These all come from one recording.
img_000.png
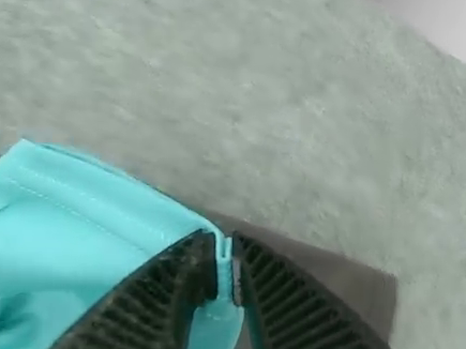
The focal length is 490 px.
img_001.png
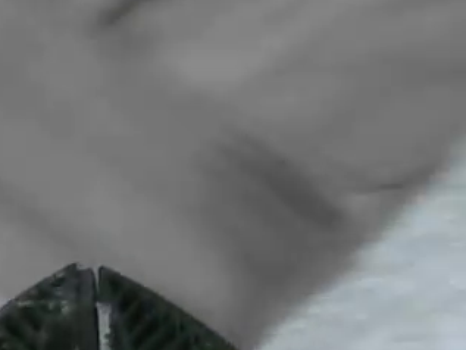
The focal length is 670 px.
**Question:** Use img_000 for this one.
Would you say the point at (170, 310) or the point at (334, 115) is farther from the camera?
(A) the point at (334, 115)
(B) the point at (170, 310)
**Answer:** A

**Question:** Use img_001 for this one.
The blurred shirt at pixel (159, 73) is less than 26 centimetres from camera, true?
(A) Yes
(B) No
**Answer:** A

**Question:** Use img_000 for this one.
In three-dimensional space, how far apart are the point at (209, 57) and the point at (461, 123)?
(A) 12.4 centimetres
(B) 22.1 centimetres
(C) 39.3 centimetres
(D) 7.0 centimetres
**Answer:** B

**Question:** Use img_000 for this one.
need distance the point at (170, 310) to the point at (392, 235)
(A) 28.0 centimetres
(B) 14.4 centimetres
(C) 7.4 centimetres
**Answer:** A

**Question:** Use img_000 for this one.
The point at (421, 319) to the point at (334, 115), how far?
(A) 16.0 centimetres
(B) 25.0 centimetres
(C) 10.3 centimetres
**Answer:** A

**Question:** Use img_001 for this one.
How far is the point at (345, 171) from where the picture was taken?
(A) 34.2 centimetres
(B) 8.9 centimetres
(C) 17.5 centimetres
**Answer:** C

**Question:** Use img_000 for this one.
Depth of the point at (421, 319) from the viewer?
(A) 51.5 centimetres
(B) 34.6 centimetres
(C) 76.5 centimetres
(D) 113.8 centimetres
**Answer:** B

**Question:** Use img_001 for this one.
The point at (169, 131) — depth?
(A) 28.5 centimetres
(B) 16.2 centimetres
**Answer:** B

